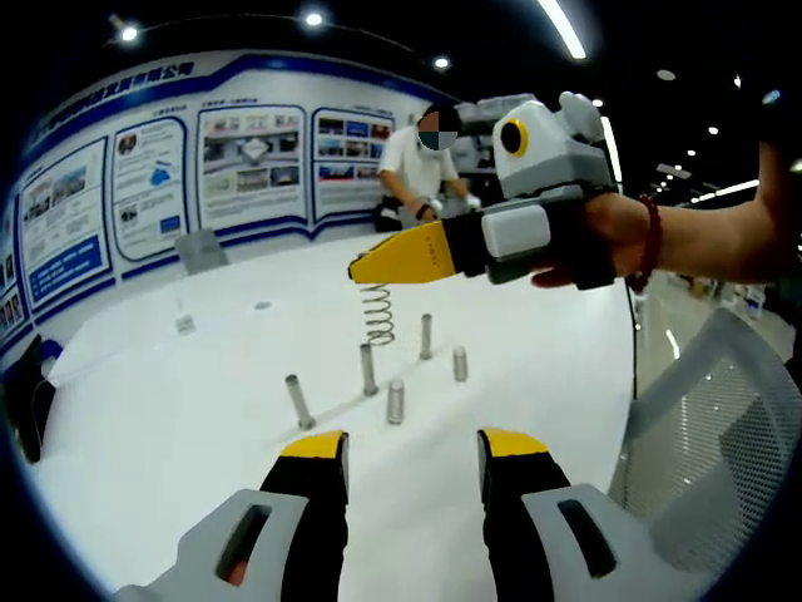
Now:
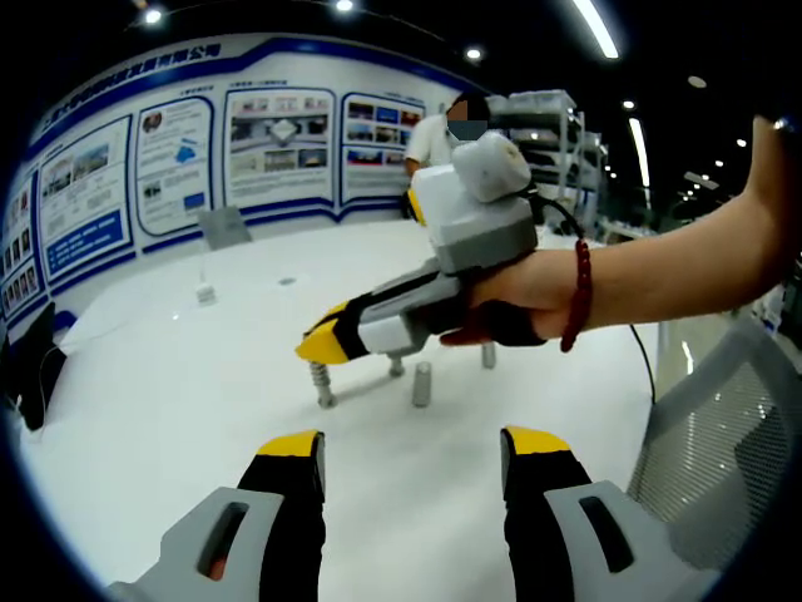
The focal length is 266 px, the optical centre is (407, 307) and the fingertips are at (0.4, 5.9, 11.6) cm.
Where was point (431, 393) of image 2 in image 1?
[405, 410]
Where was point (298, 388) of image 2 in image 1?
[280, 412]
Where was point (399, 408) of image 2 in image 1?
[375, 426]
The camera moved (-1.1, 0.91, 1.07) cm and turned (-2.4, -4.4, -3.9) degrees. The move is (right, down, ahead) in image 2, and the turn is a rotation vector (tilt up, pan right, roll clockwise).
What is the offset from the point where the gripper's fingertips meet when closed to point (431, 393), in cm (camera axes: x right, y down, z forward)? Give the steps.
Same point in image 1: (405, 410)
Lens distortion: too large to triangulate
Depth by eye ≈ 24.5 cm
Right of the camera ≈ 2.3 cm
Down from the camera ≈ 8.3 cm
Offset = (right, down, depth) - fingertips = (2.3, 8.3, 24.5) - (0.4, 5.9, 11.6) = (1.9, 2.4, 12.9) cm
Between the fingers? no
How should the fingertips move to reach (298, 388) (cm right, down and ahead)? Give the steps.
Same point in image 1: (280, 412)
Lens distortion: too large to triangulate
Depth by eye ≈ 24.2 cm
Right of the camera ≈ -10.9 cm
Down from the camera ≈ 8.1 cm
Offset = (right, down, depth) - fingertips = (-10.9, 8.1, 24.2) - (0.4, 5.9, 11.6) = (-11.3, 2.2, 12.6) cm
Between the fingers? no
